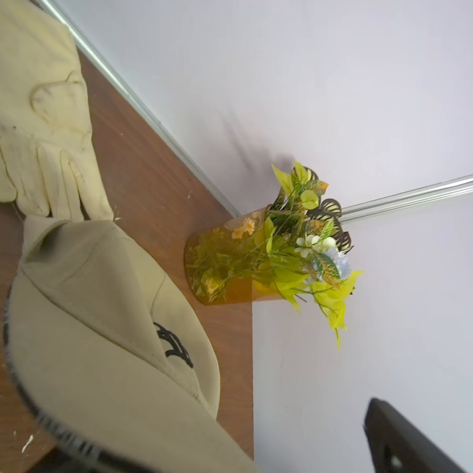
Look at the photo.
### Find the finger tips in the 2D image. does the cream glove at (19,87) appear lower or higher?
higher

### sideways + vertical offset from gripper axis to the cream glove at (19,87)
0.229 meters to the left, 0.111 meters up

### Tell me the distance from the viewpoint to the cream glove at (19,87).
0.277 meters

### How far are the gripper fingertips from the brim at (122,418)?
0.042 meters

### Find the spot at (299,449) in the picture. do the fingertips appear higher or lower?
higher

